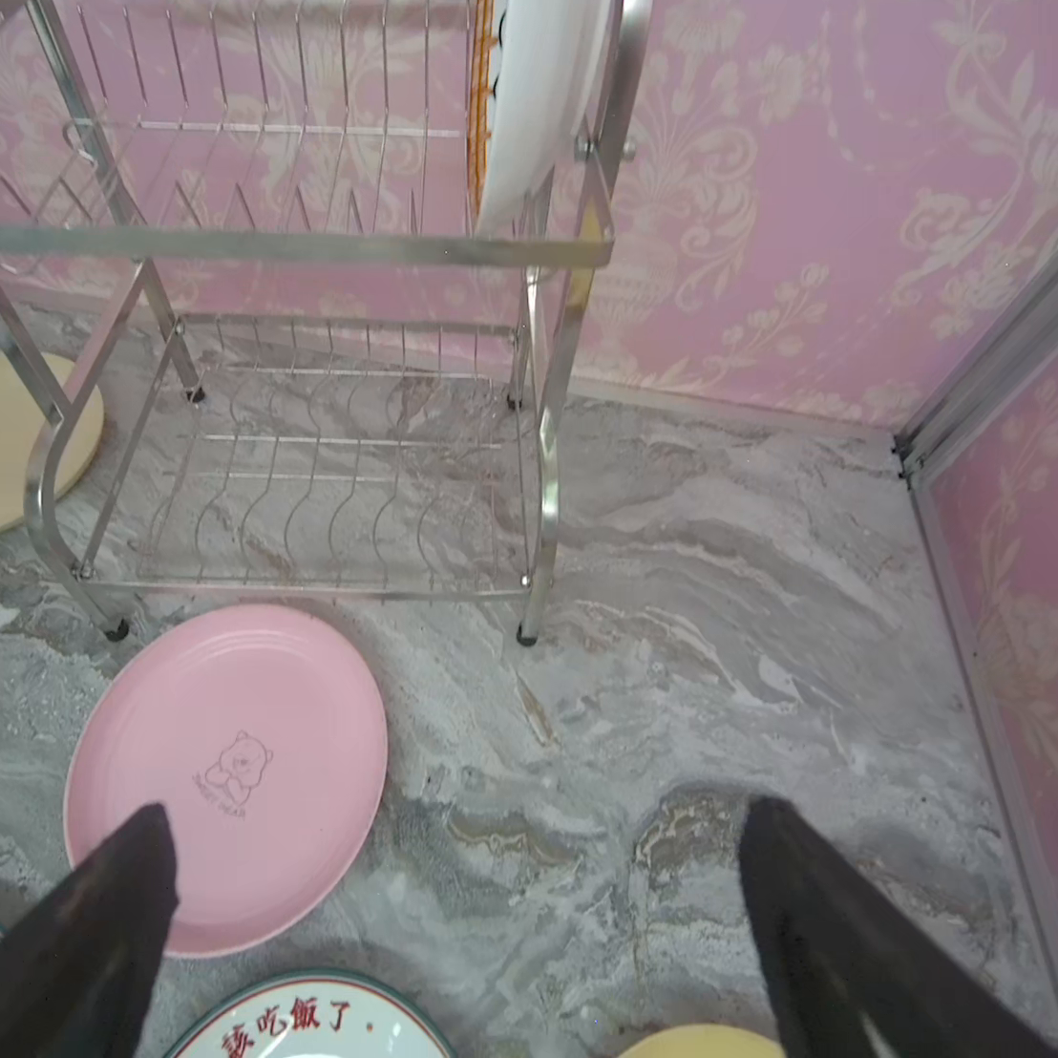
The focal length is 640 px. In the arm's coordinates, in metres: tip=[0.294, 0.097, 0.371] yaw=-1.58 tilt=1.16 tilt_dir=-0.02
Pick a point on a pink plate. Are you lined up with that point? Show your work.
Pink plate: at (237, 726)
Where the gripper would land if lowered straight down: (425, 991)
Error right in the image ≈ -0.135 m
Error up in the image ≈ 0.140 m
Image right, in the arm's axes = (cos(yaw), sin(yaw)) = (cos(-1.58), sin(-1.58)) = (-0.009, -1.000)
Image up, in the arm's axes = (-sin(yaw), cos(yaw)) = (1.000, -0.009)
Move = error right × image right + error up × image up = -0.135 × (-0.009, -1.000) + 0.140 × (1.000, -0.009) = (0.141, 0.134) m
Target = tip + move = (0.294, 0.097) + (0.141, 0.134) = (0.435, 0.231) m
Length of the move = √(0.141² + 0.134²) = 0.195 m
Lined up (within 0.02 m)? 0.195 ≥ 0.02, so no
